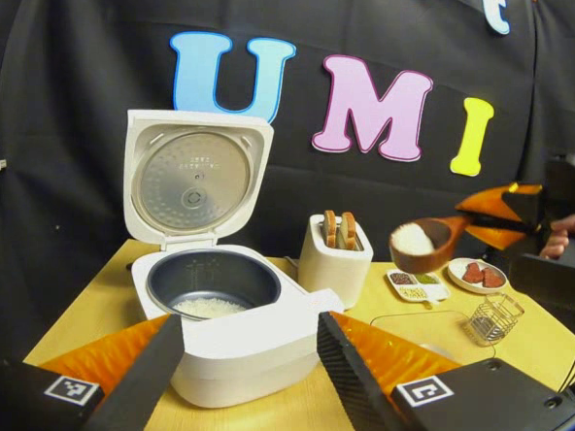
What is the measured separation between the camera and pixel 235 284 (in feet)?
1.818

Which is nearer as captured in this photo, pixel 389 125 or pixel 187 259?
pixel 187 259

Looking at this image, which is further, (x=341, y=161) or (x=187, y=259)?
(x=341, y=161)

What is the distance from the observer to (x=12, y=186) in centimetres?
62.2

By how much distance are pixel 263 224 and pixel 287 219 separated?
0.228 feet

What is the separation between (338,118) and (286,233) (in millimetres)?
389

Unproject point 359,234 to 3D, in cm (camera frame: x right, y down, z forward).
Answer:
(16.4, 5.1, 69.0)

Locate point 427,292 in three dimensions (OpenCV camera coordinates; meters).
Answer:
(0.366, 0.234, 0.729)

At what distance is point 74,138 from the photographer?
0.646 m

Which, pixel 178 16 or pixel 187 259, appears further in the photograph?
pixel 178 16

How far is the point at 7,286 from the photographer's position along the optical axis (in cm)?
64.2

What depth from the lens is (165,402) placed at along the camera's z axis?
1.162ft

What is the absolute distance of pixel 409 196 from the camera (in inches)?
35.89

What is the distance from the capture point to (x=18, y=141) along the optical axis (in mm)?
589

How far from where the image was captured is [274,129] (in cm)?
76.7

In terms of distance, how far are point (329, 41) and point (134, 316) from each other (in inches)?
34.40

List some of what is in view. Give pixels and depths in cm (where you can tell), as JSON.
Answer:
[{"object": "white toaster", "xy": [335, 263], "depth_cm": 60.4}, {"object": "wooden spoon", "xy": [422, 245]}, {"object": "white rice cooker", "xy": [230, 347], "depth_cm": 31.1}, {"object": "chopstick holder", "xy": [492, 317]}]

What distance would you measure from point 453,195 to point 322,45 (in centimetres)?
68.4
